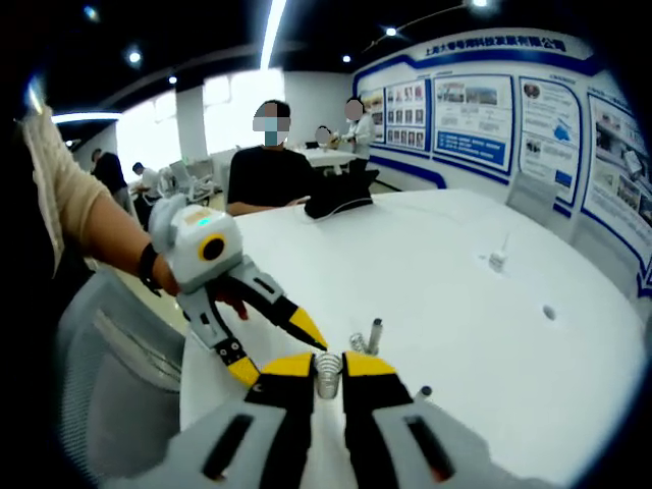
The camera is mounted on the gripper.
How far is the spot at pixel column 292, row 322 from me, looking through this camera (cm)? 19.4 cm
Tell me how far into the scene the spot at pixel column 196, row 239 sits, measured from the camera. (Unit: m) 0.147 m
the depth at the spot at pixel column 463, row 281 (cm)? 33.9 cm
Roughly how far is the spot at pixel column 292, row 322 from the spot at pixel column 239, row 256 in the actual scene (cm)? 8.6 cm
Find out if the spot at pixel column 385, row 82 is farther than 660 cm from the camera No
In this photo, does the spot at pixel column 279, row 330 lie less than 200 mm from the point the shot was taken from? No
